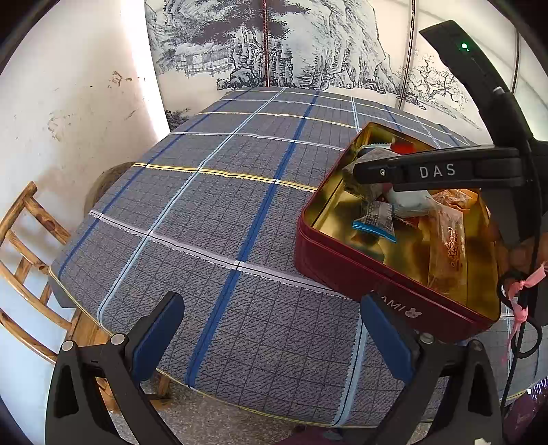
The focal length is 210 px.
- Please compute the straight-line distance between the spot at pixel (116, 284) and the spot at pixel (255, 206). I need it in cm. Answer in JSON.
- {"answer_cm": 15.6}
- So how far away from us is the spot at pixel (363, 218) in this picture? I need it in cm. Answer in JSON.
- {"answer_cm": 17.0}
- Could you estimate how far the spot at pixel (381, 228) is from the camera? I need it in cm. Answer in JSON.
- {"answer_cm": 16.2}
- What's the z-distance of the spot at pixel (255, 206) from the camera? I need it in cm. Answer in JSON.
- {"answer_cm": 20.6}
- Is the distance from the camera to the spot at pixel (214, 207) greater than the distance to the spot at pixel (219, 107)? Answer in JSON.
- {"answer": false}
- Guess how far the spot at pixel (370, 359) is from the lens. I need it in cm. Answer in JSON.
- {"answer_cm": 11.5}
